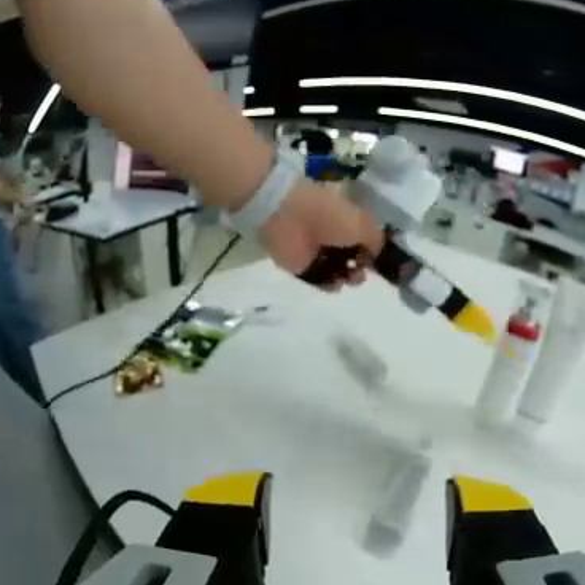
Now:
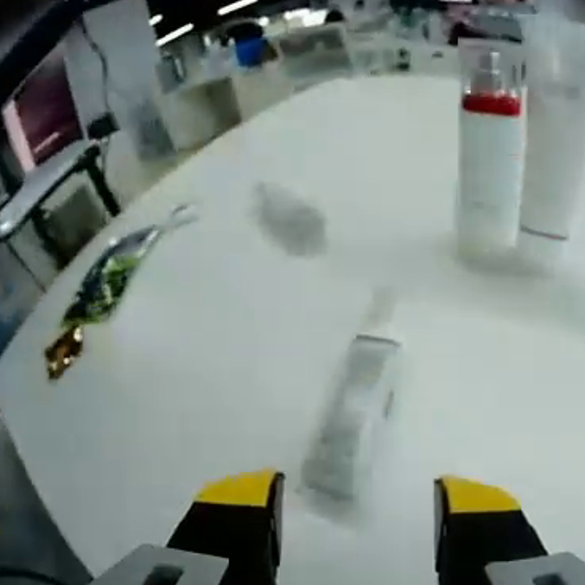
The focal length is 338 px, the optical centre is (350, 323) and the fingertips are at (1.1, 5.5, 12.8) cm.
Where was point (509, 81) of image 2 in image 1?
[538, 317]
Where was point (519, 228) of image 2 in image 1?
[517, 412]
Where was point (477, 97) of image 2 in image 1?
[516, 325]
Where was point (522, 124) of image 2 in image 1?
[537, 346]
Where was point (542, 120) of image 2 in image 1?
[551, 346]
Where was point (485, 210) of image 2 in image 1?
[501, 396]
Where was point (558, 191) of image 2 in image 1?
[548, 391]
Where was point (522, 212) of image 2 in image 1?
[522, 401]
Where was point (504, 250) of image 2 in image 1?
[506, 424]
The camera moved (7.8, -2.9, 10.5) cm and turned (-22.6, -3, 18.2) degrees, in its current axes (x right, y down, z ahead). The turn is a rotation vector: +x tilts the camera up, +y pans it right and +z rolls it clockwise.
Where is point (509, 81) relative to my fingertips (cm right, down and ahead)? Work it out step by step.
Match in image 1: (538, 317)
Lens distortion: too large to triangulate
Estimated depth ≈ 14.2 cm
Right of the camera ≈ 9.2 cm
Down from the camera ≈ -13.9 cm
From the fingertips = (right, down, depth) − fingertips = (9.2, -13.9, 14.2) − (1.1, 5.5, 12.8) = (8.1, -19.4, 1.4) cm
Between the fingers? no
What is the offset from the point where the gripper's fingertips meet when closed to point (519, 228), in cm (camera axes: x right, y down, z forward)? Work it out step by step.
Match in image 1: (517, 412)
Lens distortion: too large to triangulate
Estimated depth ≈ 21.6 cm
Right of the camera ≈ 12.1 cm
Down from the camera ≈ -6.9 cm
From the fingertips = (right, down, depth) − fingertips = (12.1, -6.9, 21.6) − (1.1, 5.5, 12.8) = (11.0, -12.4, 8.8) cm
Between the fingers? no
